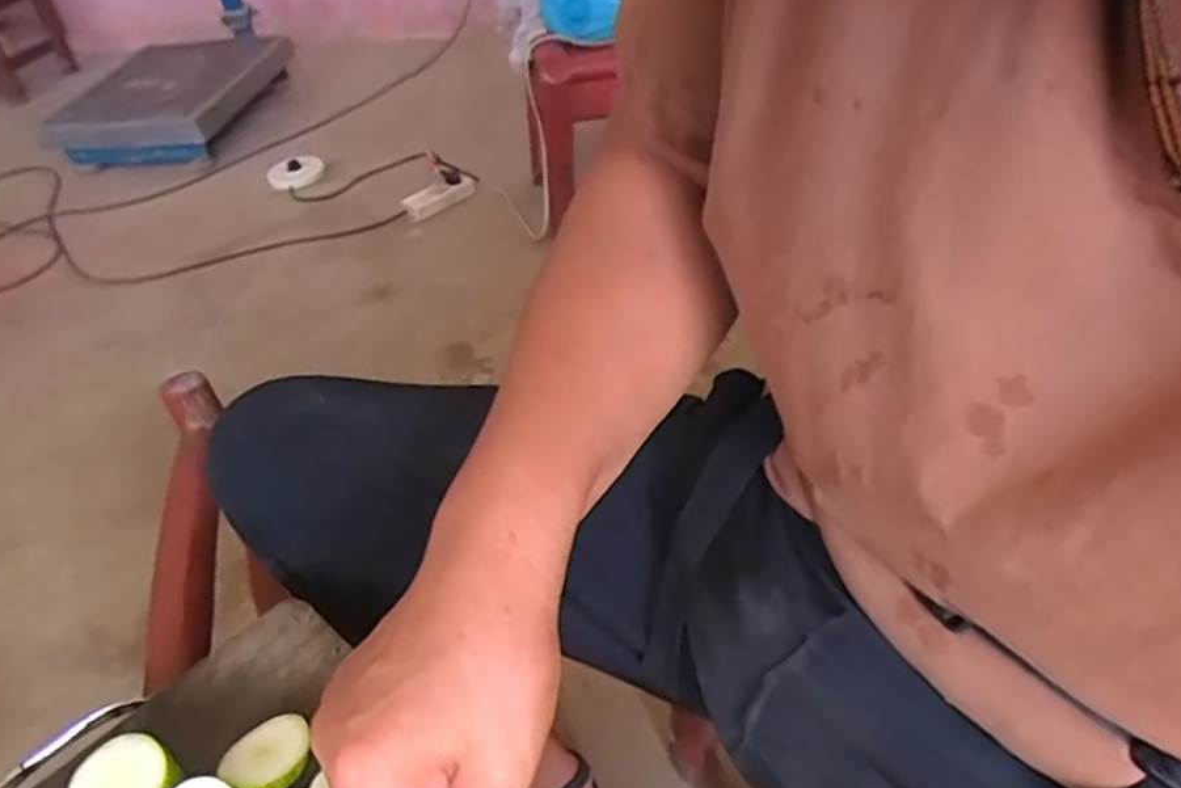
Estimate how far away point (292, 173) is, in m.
1.746
